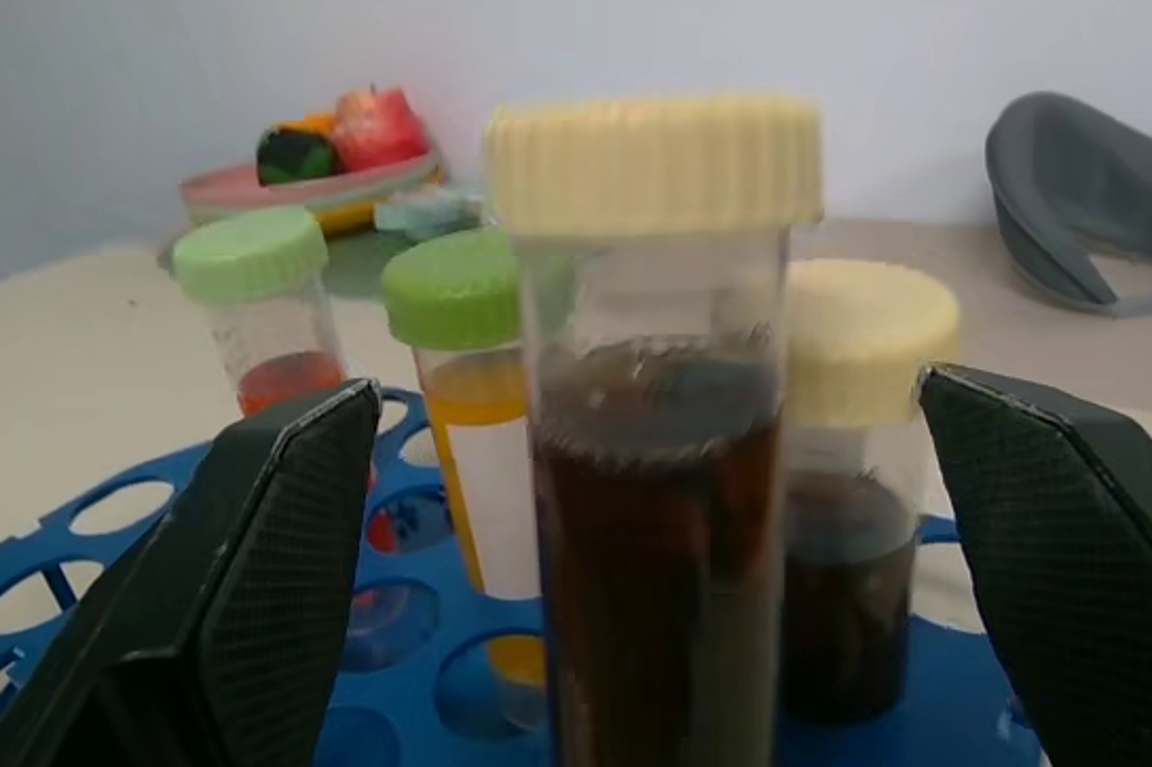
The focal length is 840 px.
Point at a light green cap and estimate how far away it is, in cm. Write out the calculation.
Location: (263, 252)
Endpoints: (178, 278), (322, 235)
Size in pixels = √((322 - 178)² + (278 - 235)²) = 150 px
Actual size ≈ 3.4 cm
Depth = focal length × actual size / size in pixels = 840 × 3.4 / 150 = 19.0 cm
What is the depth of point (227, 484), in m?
0.069
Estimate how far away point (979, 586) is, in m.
0.088
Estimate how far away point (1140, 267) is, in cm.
42.3
